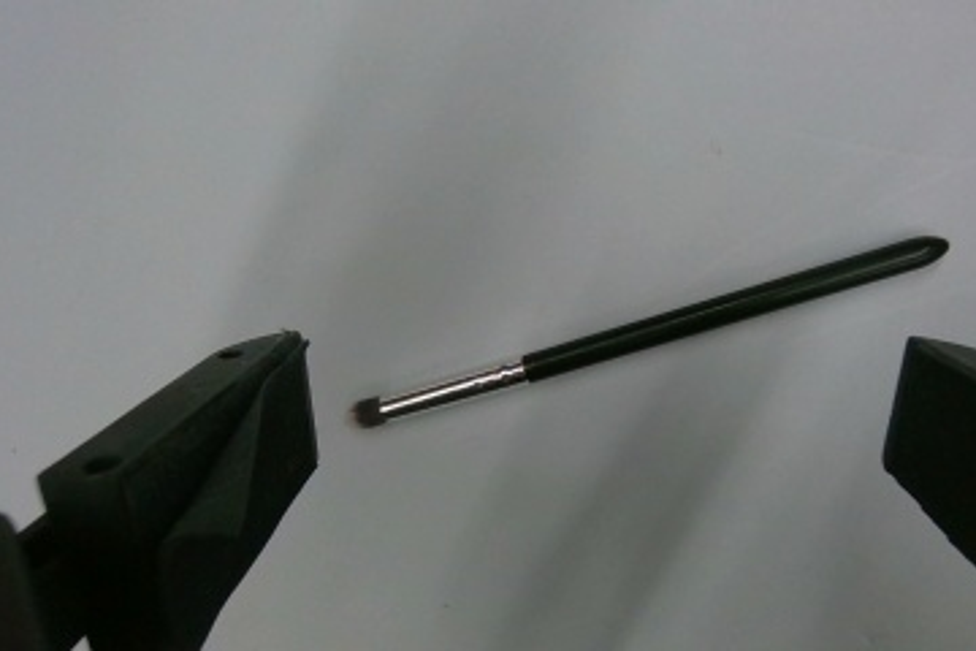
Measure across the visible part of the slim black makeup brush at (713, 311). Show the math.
True size ≈ 15.6 cm
Endpoints: (357, 417), (948, 243)
Size in the image = √((948 − 357)² + (417 − 243)²) = 616 px
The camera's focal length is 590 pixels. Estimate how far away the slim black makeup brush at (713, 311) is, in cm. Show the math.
Depth = focal length × true size / size in the image = 590 × 15.6 / 616 = 14.9 cm
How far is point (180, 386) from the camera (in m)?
0.071
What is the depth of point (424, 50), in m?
0.153
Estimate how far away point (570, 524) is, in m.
0.158
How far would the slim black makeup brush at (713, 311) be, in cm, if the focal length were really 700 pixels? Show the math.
Depth = focal length × true size / size in the image = 700 × 15.6 / 616 = 17.7 cm
